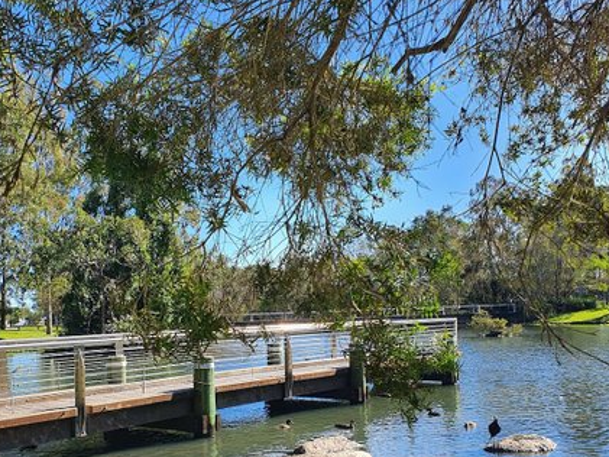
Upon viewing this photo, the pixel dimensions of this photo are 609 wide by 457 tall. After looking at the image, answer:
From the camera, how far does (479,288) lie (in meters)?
5.95

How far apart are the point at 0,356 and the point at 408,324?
967 cm

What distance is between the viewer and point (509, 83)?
6.00 meters

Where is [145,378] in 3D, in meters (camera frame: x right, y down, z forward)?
(-3.23, 3.04, 16.17)

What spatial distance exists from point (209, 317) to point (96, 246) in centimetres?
2972

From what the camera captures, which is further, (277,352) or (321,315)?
(277,352)

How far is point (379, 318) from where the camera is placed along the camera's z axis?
4352mm

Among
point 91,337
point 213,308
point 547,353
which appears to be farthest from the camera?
point 547,353

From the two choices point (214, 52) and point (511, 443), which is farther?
point (511, 443)

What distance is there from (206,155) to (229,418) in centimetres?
1482

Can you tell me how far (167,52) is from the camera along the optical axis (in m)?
4.90

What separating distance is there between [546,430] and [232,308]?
14.0 m

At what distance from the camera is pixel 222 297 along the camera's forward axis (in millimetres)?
4553

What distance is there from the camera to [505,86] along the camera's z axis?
18.4ft

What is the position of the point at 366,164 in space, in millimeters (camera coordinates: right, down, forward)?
(410, -424, 5318)

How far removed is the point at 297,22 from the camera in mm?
4629

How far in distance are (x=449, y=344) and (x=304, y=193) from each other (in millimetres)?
1237

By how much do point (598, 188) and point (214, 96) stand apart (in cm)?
257

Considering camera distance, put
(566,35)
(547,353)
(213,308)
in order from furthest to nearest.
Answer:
(547,353) > (566,35) > (213,308)

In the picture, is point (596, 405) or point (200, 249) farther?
point (596, 405)

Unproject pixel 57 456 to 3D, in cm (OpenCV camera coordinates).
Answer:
(-444, 409, 1422)

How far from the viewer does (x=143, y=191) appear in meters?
4.42

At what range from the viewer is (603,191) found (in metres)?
5.30
